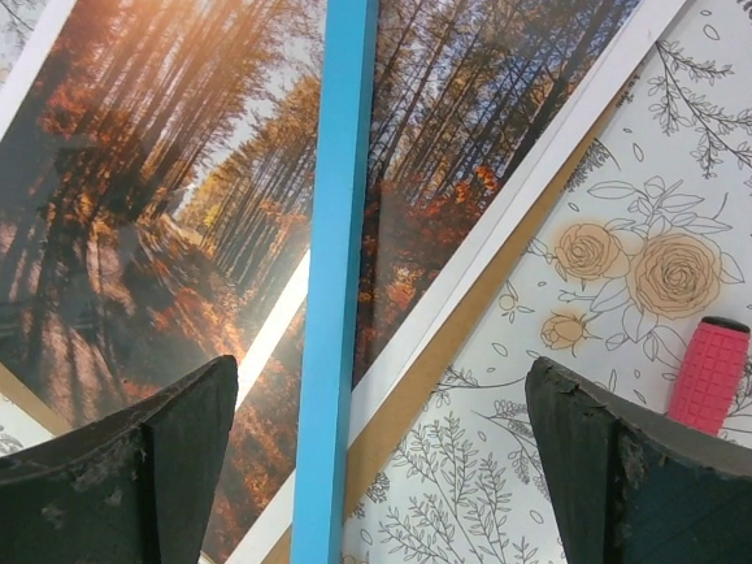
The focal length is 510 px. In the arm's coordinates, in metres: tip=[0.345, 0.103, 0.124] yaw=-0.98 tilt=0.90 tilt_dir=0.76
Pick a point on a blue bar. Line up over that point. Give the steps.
Blue bar: pixel (347, 79)
Spot straight below the gripper: (426, 344)
Gap right in the picture ~ -0.032 m
Gap up in the picture ~ 0.124 m
Picture right, in the arm's axes = (cos(yaw), sin(yaw)) = (cos(-0.98), sin(-0.98)) = (0.557, -0.830)
Picture up, in the arm's axes = (-sin(yaw), cos(yaw)) = (0.830, 0.557)
Move = gap right * picture right + gap up * picture up = -0.032 * (0.557, -0.830) + 0.124 * (0.830, 0.557) = (0.085, 0.096) m
Goal = tip + move = (0.345, 0.103) + (0.085, 0.096) = (0.430, 0.199) m
Length of the move = sqrt(0.085**2 + 0.096**2) = 0.128 m
Lined up before moving (within 0.02 m)? 0.128 >= 0.02, so no
